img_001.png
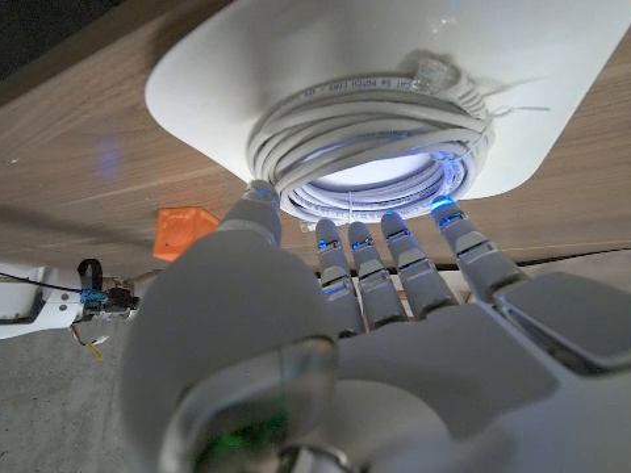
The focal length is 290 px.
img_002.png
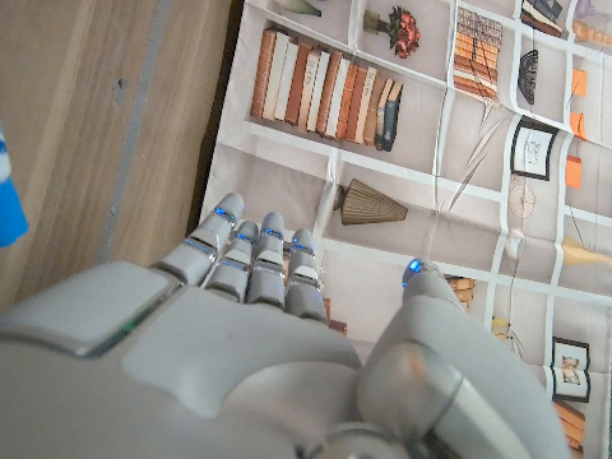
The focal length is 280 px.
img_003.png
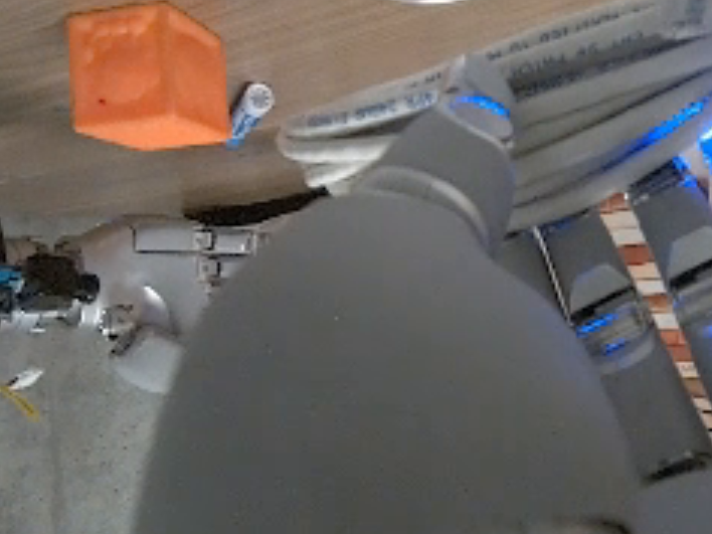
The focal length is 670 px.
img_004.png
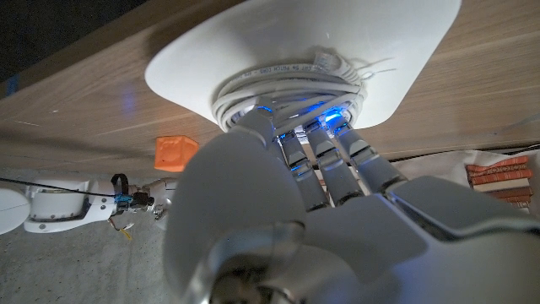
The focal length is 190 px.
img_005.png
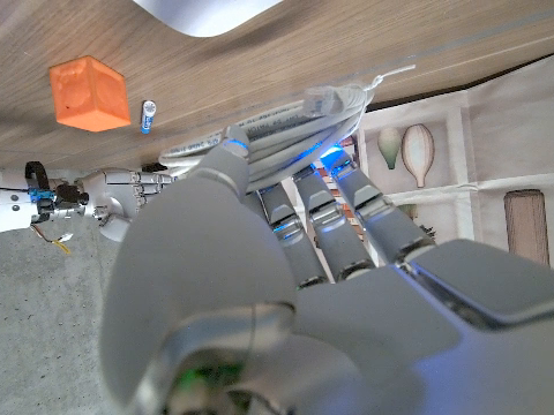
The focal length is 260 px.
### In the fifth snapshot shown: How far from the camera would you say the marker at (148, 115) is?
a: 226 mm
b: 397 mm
b

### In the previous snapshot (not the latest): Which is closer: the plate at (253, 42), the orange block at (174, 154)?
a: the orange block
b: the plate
b

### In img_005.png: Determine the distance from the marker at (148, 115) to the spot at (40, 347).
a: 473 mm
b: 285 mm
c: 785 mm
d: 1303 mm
c

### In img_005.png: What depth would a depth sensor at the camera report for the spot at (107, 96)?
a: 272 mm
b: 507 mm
a

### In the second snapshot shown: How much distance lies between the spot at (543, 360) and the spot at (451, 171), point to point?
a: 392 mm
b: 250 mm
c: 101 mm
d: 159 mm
a

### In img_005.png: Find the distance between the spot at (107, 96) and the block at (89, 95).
21 mm.

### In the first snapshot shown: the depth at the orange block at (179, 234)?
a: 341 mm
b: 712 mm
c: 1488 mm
a

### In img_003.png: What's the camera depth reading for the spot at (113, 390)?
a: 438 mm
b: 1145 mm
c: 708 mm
b

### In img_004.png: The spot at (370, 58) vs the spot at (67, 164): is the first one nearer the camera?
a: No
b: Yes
b

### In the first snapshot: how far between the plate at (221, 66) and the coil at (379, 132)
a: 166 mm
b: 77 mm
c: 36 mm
b

